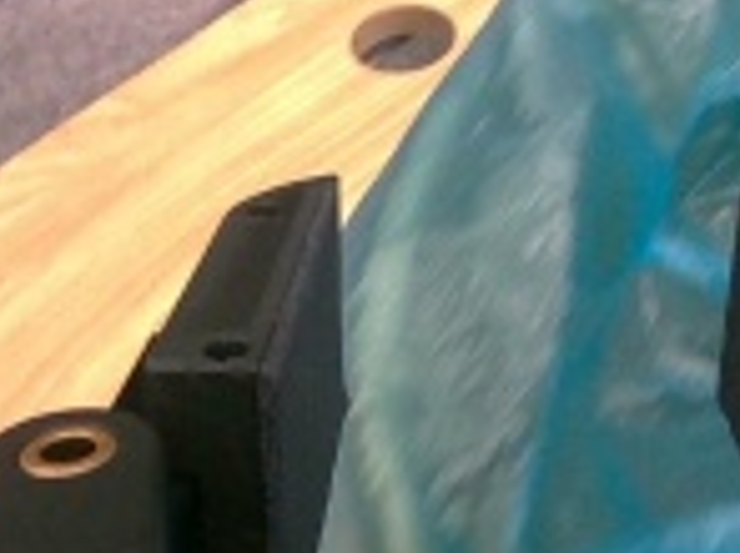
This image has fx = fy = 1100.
### Point <103, 47> is how far from the camera?
1549 mm

### depth of point <98, 228>
463 mm

### Give an estimate of the distance between point <178, 364> and point <42, 2>.
1683 mm

### the depth at point <178, 364>?
76 mm

### For my depth test, please say which of point <42, 2> and point <304, 364> is the farther object.
point <42, 2>

### Give the 3D distance separating point <254, 329> and point <304, 364>.
8 mm

### Does the camera see point <254, 329> from a shorter distance than point <98, 22>?
yes

### Estimate, in the real 3D scene, the distance from point <98, 22> to point <98, 228>.
1211 mm

